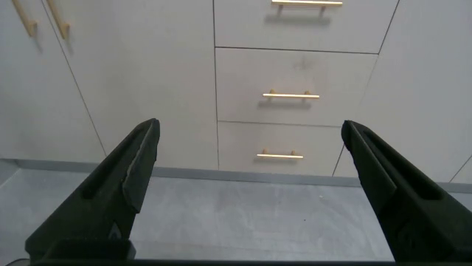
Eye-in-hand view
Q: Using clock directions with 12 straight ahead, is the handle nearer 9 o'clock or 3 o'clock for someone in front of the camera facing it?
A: 3 o'clock.
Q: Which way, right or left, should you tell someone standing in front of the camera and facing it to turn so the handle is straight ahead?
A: Right.
